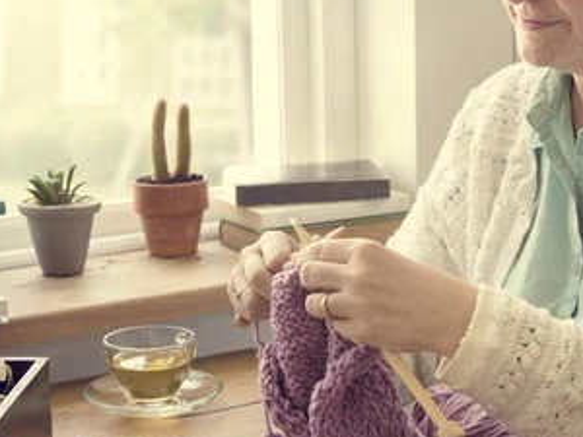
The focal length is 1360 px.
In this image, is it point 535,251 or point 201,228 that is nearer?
point 535,251

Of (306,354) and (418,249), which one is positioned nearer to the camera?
(306,354)

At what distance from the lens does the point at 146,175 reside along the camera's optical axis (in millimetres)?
1965

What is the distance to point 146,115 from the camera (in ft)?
6.72

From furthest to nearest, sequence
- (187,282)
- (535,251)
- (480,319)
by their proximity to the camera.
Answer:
(187,282), (535,251), (480,319)

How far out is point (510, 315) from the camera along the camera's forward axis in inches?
45.0

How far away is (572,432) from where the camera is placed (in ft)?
3.75

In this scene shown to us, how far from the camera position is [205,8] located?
6.82ft

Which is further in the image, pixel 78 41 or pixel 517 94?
pixel 78 41

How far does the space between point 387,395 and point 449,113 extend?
88 cm

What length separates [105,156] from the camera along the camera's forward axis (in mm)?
2028

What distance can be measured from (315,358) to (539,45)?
15.5 inches

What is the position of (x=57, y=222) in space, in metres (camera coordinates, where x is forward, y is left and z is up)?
(1.81, 0.31, -0.01)

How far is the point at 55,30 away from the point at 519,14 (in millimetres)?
821

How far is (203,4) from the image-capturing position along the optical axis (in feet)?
6.81

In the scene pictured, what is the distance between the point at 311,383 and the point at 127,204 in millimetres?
846

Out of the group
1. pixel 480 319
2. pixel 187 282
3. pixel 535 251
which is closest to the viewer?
pixel 480 319

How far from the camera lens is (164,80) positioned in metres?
2.05

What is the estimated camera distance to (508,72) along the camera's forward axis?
1612 mm

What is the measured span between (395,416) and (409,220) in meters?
0.49

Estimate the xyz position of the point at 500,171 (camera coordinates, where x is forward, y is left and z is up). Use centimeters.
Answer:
(154, -24, 5)

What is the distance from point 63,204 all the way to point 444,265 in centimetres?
53

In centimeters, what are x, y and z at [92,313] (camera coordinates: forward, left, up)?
(171, 25, -12)
